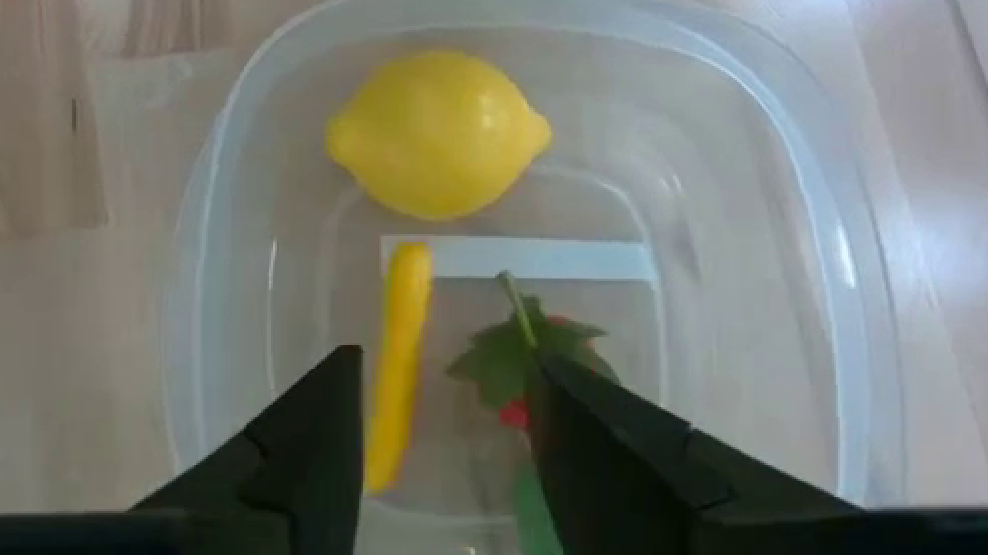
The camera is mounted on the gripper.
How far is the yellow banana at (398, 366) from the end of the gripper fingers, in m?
0.069 m
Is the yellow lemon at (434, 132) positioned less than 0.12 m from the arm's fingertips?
Yes
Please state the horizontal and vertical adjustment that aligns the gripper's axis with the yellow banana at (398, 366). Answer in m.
0.011 m left / 0.032 m down
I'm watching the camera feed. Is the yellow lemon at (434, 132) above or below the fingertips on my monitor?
Above
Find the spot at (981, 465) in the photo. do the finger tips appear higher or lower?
Higher
